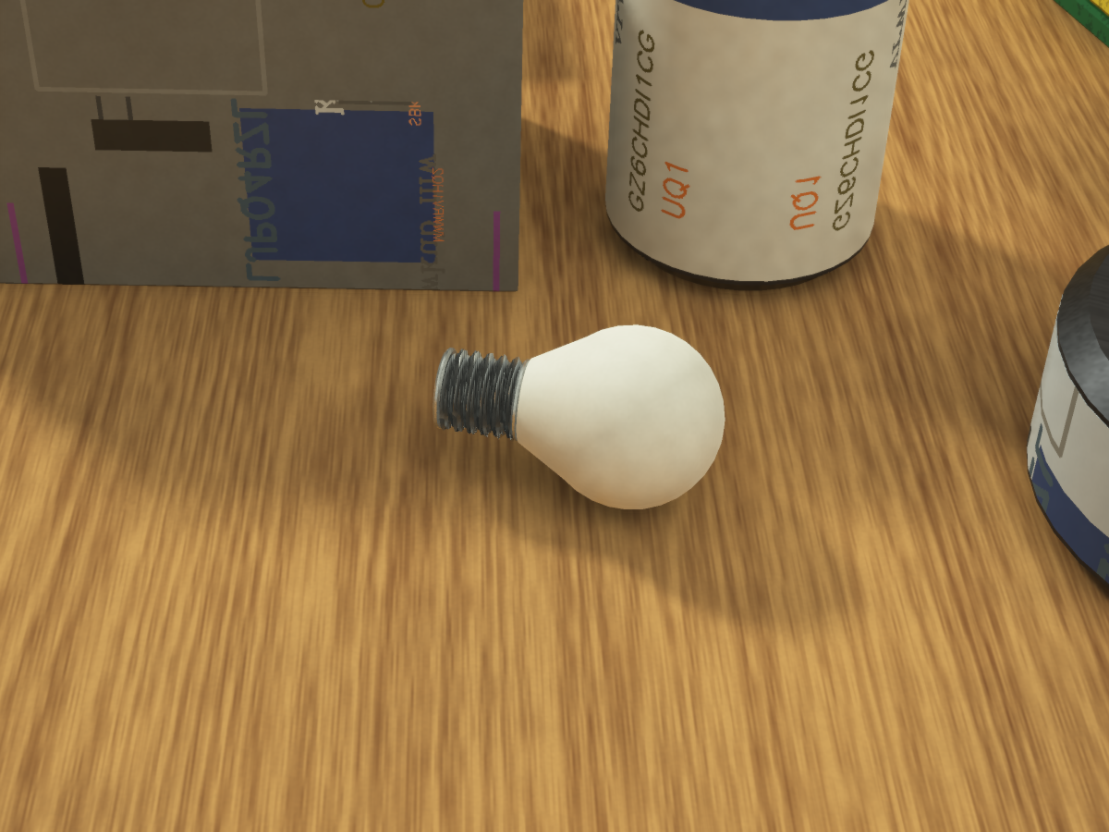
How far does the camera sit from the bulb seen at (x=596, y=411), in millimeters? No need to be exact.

287

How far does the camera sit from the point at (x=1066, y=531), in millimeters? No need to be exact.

294

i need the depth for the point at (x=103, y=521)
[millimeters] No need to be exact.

299

